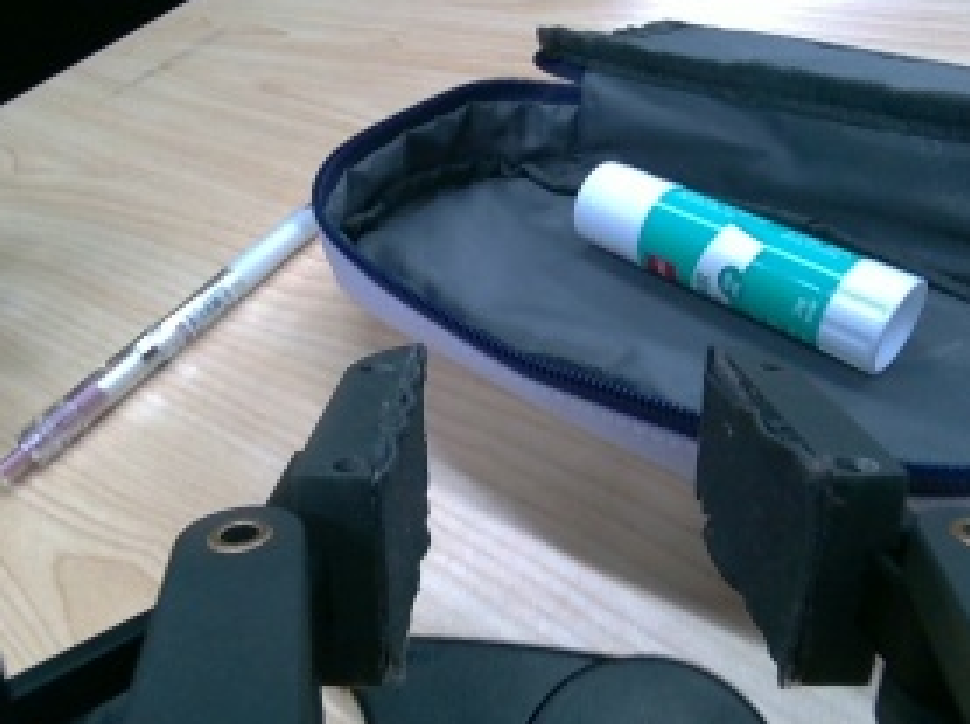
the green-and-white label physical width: 1.0 in
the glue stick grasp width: 1.0 in
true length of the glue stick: 3.8 in
